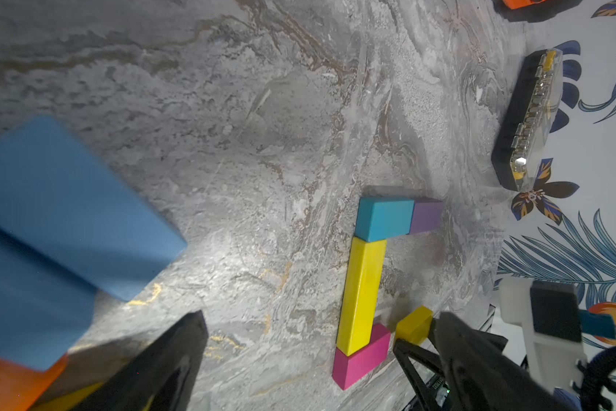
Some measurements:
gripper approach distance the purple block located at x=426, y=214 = 140 mm
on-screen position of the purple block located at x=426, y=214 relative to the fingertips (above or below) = above
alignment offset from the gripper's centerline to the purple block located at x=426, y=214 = 103 mm to the right, 39 mm down
